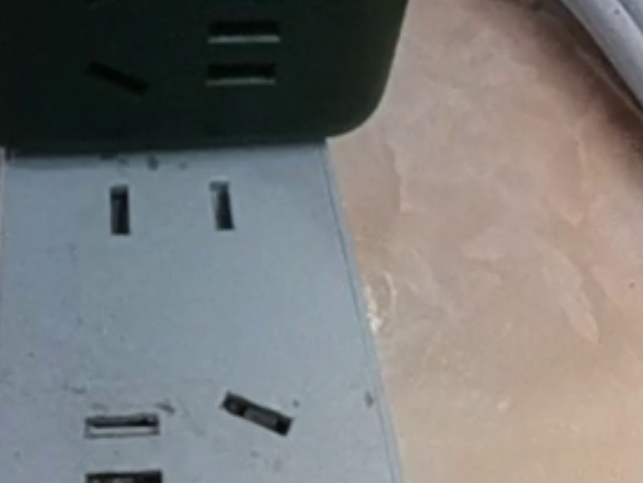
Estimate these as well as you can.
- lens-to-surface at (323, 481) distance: 8 centimeters
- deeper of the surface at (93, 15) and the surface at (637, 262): The surface at (637, 262)
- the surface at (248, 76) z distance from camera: 9 centimeters
